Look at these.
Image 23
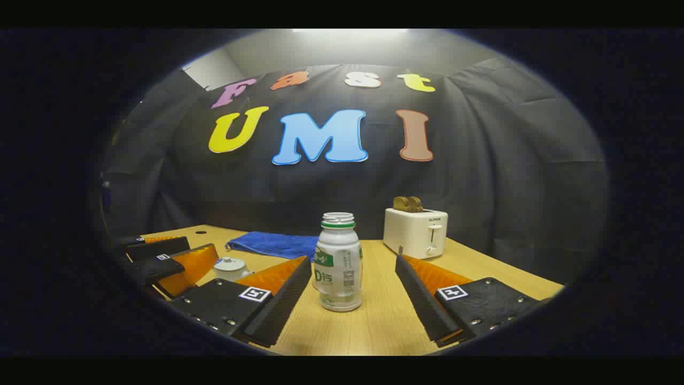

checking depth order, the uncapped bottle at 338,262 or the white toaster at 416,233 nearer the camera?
the uncapped bottle
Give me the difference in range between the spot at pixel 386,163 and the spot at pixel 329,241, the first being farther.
376 mm
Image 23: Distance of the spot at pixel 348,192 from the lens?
566 mm
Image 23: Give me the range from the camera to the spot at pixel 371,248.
479 mm
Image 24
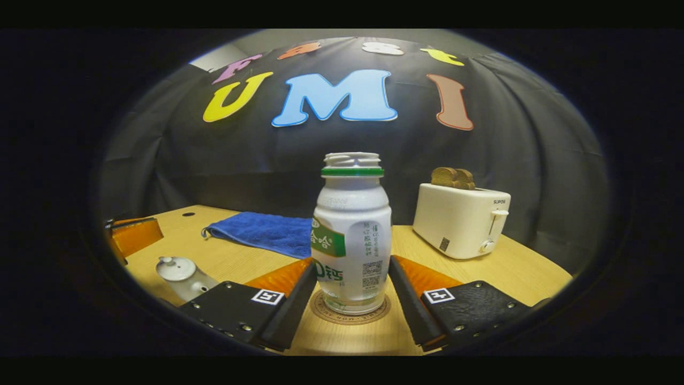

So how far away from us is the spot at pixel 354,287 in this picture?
108 mm
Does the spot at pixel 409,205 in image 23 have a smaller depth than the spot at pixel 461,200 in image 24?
no
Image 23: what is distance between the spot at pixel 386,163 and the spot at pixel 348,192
180 mm
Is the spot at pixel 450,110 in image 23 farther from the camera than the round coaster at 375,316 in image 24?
yes
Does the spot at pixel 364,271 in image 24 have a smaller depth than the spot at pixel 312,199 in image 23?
yes
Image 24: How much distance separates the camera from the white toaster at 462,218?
212 mm
